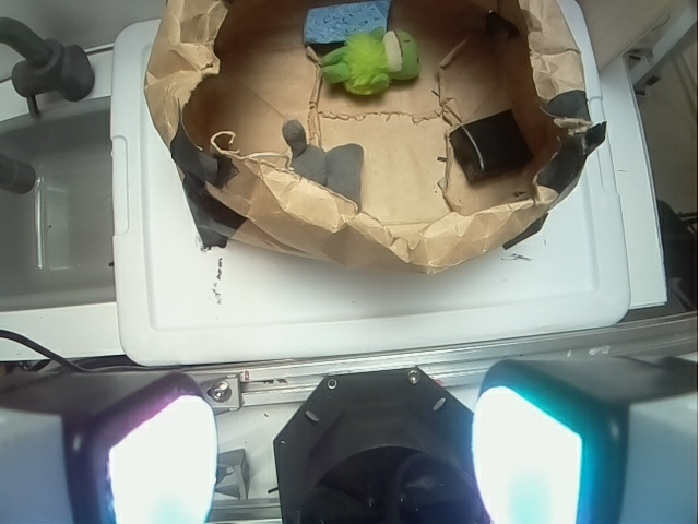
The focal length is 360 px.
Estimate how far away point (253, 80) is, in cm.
29.0
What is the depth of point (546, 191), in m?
0.168
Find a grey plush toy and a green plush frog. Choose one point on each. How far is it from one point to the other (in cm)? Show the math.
Grey plush toy: pixel (335, 168), depth: about 25.4 cm
Green plush frog: pixel (372, 59), depth: about 26.5 cm
Gap in the image plane: about 9.1 cm
Depth gap = 26.5 - 25.4 = 1.1 cm
Total distance = sqrt(gap in the image plane^2 + depth gap^2) = sqrt(9.1^2 + 1.1^2) = 9.2 cm
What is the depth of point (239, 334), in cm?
28.4
